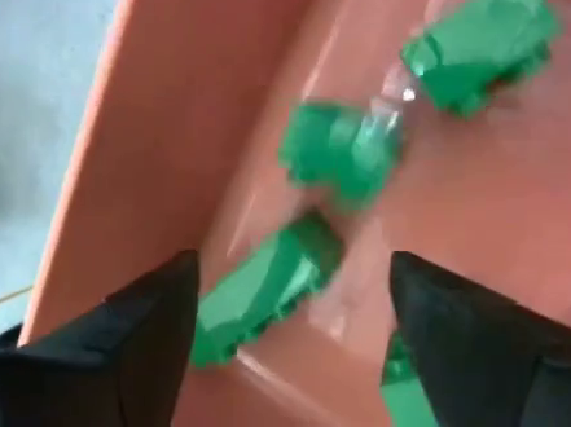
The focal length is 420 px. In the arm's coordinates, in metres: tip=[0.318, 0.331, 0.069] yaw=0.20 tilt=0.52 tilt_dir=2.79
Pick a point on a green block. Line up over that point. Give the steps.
Green block: at (288, 269)
Where the gripper would land: (329, 252)
Error right in the image ≈ -0.010 m
Error up in the image ≈ -0.005 m
Image right, in the arm's axes = (cos(yaw), sin(yaw)) = (cos(0.20), sin(0.20)) = (0.980, 0.199)
Image up, in the arm's axes = (-sin(yaw), cos(yaw)) = (-0.199, 0.980)
Move = error right × image right + error up × image up = -0.010 × (0.980, 0.199) + (-0.005) × (-0.199, 0.980) = (-0.009, -0.007) m
New position = tip + move = (0.318, 0.331) + (-0.009, -0.007) = (0.309, 0.324) m
Distance to move = √((-0.009)² + (-0.007)²) = 0.011 m
Lined up already (within 0.02 m)? 0.011 < 0.02, so yes
